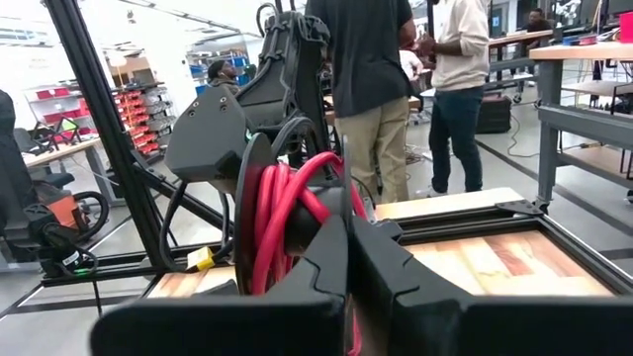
Need to know how much deeper the spot at pixel (x=27, y=43) is than the spot at pixel (x=372, y=92). Use metres. Tell me briefly.
by 2.57 meters

Could you estimate how far the table near (x=589, y=51) is from the camera, in metres? Tell me briefly.
The table near (x=589, y=51) sits about 1.29 meters away.

Tell me if the spot at pixel (x=323, y=278) is farther away than the spot at pixel (x=73, y=205). True or false?
False.

How much distance separates the camera from the spot at pixel (x=302, y=263), in metres? Tell me briefly.
The spot at pixel (x=302, y=263) sits about 0.07 meters away.

Check which of the spot at pixel (x=367, y=60) and the spot at pixel (x=413, y=277) is farther from the camera. Tell me briefly.
The spot at pixel (x=367, y=60) is more distant.

